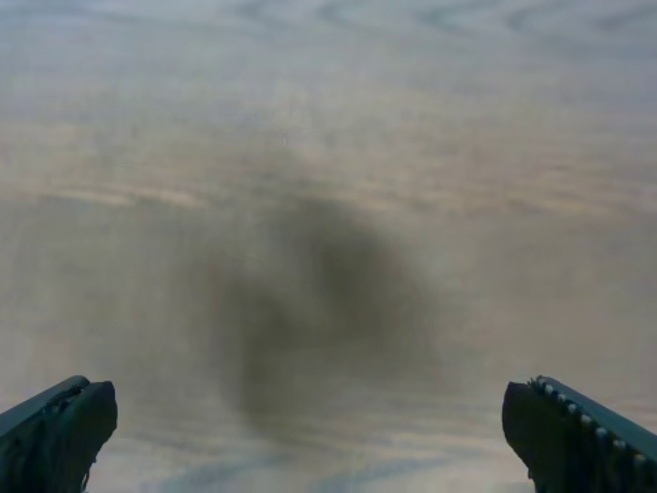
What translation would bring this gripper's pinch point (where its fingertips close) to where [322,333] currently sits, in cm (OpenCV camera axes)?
(0.0, 2.6, 21.4)

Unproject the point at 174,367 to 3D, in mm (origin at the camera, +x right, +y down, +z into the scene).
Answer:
(-103, 81, 292)

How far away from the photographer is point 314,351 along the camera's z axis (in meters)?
0.303

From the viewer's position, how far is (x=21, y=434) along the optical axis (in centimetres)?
6.6

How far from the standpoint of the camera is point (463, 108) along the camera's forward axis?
0.418 m

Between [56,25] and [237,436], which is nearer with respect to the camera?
[237,436]

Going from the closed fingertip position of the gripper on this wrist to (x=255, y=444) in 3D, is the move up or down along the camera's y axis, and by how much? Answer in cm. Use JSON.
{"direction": "down", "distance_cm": 8.9}

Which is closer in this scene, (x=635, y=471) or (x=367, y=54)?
(x=635, y=471)

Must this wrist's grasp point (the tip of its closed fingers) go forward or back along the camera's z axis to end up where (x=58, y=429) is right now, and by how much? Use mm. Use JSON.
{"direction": "back", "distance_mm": 22}

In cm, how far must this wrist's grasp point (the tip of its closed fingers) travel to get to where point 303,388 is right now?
20.5

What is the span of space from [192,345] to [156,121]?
0.211 metres

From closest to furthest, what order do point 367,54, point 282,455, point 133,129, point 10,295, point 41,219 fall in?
point 282,455, point 10,295, point 41,219, point 133,129, point 367,54

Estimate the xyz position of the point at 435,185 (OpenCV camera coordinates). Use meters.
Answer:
(0.089, -0.051, 0.374)

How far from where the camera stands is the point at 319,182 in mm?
369

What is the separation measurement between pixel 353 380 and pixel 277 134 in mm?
219

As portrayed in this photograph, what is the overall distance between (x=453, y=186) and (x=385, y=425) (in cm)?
19.8

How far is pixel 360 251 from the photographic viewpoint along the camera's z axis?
0.341m

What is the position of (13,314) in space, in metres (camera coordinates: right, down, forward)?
(-0.222, 0.048, 0.302)

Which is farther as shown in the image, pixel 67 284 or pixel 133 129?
pixel 133 129

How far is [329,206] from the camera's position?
35.8 cm

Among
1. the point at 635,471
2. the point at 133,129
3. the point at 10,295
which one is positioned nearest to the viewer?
the point at 635,471

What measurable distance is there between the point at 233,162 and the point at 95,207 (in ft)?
0.381

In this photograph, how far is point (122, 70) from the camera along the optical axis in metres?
0.419

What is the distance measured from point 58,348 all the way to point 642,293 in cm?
42.1

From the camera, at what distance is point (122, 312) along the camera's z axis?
307 mm

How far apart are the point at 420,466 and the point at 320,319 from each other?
0.111 meters

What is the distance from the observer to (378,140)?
0.394 meters
